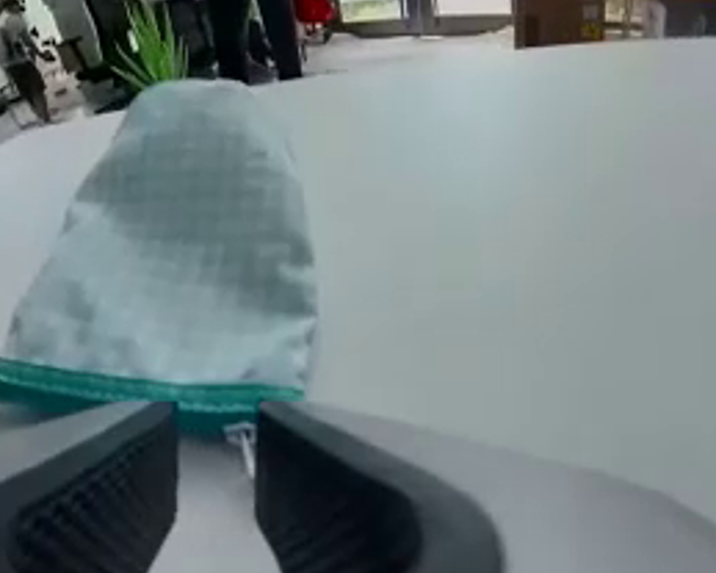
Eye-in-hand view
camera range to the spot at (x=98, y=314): 15.0 cm
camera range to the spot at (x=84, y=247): 16.3 cm
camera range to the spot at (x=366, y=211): 24.0 cm
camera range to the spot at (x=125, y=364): 14.4 cm
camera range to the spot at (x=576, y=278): 18.9 cm
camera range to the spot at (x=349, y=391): 16.0 cm
